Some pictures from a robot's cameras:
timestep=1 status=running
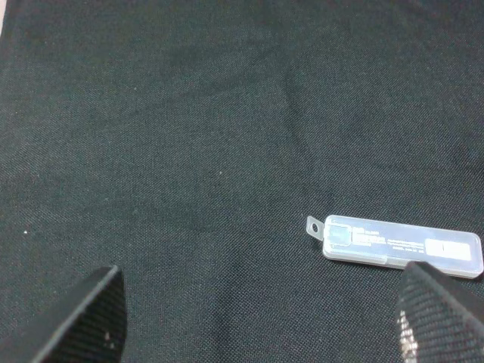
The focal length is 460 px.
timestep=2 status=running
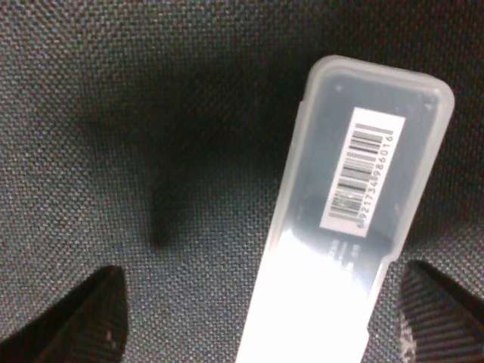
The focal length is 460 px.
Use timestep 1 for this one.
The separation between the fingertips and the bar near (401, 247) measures 10.8 inches.
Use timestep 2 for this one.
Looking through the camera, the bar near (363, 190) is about 4.9 inches away.
